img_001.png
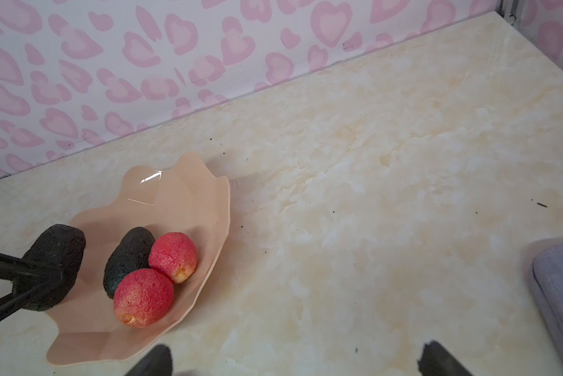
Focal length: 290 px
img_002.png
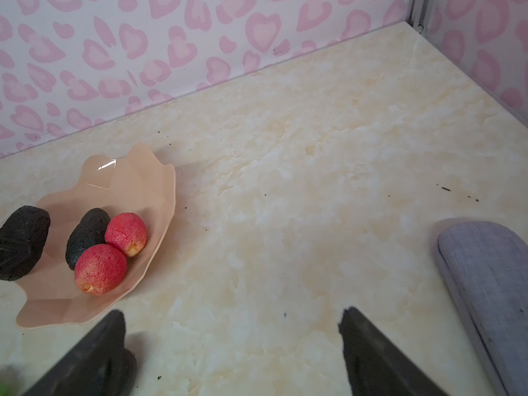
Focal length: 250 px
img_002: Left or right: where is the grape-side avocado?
Left.
